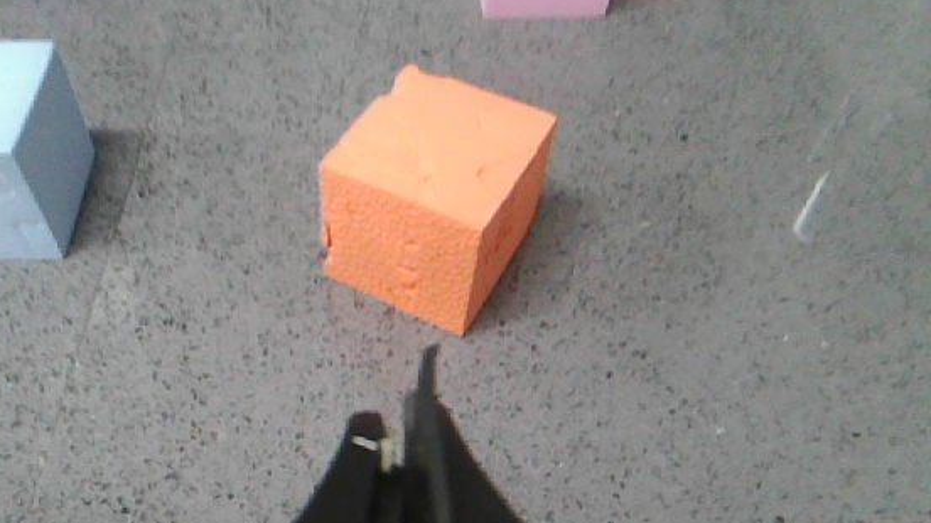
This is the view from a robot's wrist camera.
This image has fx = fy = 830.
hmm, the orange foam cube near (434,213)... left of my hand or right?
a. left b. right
b. right
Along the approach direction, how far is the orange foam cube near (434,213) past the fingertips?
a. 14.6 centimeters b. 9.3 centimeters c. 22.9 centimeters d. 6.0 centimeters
a. 14.6 centimeters
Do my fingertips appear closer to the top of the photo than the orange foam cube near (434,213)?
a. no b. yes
a. no
